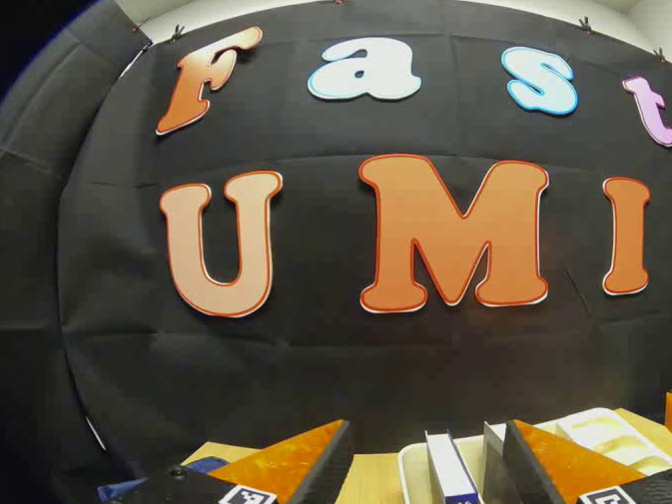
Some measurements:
the surface at (656,322) camera distance (inches) ... 18
the surface at (377,389) distance to camera (inches) ... 23
closer to camera (the surface at (586,293) vs the surface at (359,59)) ... surface at (586,293)
the surface at (349,312) distance from lens (inches) ... 23
the surface at (431,270) distance to camera (inches) ... 22
the surface at (623,221) camera range (inches) ... 19
